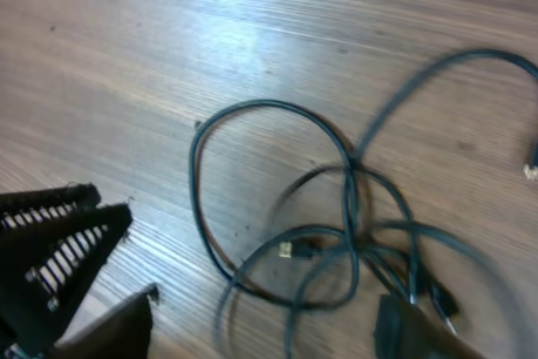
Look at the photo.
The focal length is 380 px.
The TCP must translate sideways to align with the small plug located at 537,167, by 0.183 m right.
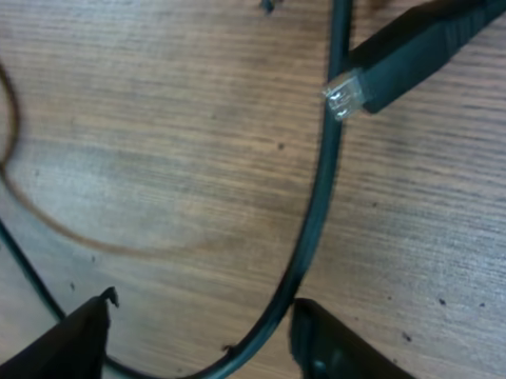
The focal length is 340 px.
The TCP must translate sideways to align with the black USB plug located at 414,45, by 0.048 m right.
